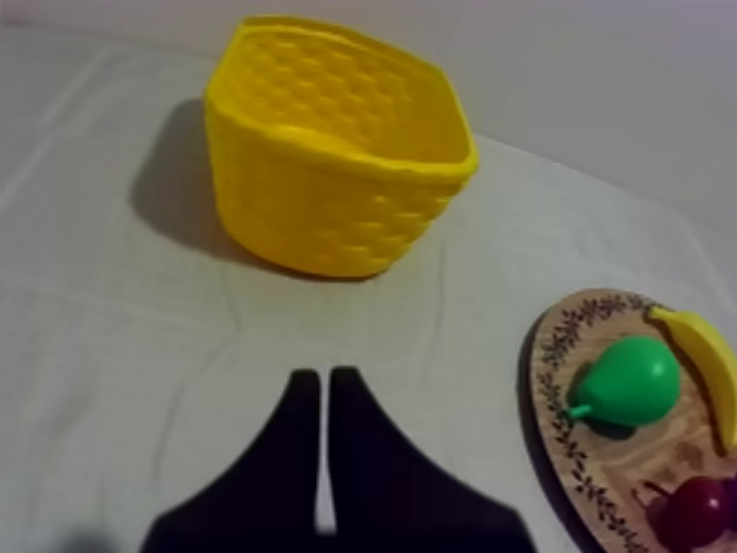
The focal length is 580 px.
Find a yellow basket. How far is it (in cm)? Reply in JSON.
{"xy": [322, 210], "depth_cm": 37.5}
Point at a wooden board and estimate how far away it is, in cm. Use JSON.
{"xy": [555, 433], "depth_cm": 36.4}
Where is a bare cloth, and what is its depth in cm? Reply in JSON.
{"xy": [41, 298], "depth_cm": 35.4}
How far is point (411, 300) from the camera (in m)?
0.448
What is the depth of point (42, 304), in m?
0.352
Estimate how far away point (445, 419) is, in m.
0.366
